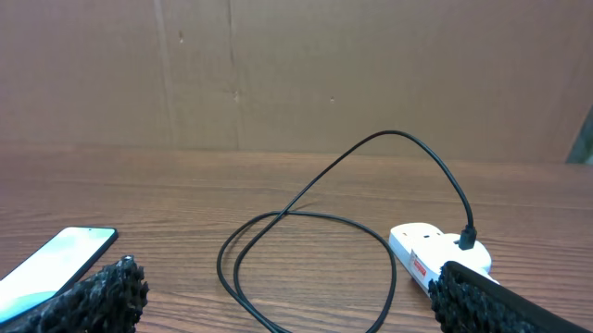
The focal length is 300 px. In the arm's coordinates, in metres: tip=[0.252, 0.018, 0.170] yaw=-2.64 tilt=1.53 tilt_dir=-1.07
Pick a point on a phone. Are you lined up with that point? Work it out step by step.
Phone: pixel (44, 277)
Going straight down, the gripper lands: below the image
Offset right in the image ~ -0.269 m
Offset up in the image ~ 0.162 m
Image right, in the arm's axes = (cos(yaw), sin(yaw)) = (cos(-2.64), sin(-2.64)) = (-0.877, -0.481)
Image up, in the arm's axes = (-sin(yaw), cos(yaw)) = (0.481, -0.877)
Move = offset right * image right + offset up * image up = -0.269 * (-0.877, -0.481) + 0.162 * (0.481, -0.877) = (0.314, -0.013) m
Target = tip + move = (0.252, 0.018) + (0.314, -0.013) = (0.566, 0.005) m
Length of the move = sqrt(0.314**2 + (-0.013)**2) = 0.314 m
Lined up (within 0.02 m)? 0.314 >= 0.02, so no
